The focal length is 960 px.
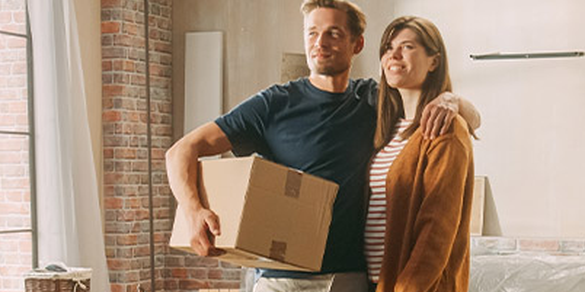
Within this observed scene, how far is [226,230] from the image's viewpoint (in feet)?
8.23

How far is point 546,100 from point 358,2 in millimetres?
1237

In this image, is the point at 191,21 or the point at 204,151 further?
the point at 191,21

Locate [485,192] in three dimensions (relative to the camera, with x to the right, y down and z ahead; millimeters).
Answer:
(1071, 259, 5385)

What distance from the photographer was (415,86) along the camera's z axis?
266 centimetres

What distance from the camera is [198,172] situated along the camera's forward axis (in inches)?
105

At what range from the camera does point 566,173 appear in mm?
5254

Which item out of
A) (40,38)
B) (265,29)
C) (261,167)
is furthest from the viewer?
(265,29)

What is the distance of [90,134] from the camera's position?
5.46 m

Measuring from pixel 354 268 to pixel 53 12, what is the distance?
2882 mm

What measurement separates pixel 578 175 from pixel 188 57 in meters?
2.43

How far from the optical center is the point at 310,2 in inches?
106

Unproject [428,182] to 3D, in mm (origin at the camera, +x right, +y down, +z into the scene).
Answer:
(353, 95, 2507)

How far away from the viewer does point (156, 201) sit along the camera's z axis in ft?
19.0

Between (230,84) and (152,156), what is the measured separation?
67cm

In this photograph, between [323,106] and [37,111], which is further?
[37,111]

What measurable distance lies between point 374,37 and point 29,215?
2.22m

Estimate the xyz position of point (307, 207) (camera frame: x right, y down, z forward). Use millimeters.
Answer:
(40, 162, 2542)

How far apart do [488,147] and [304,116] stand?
9.50 feet

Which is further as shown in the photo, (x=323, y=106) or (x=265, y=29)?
(x=265, y=29)

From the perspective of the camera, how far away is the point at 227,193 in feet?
8.30

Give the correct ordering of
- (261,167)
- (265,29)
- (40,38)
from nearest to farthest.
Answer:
(261,167) → (40,38) → (265,29)

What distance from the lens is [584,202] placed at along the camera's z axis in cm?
522
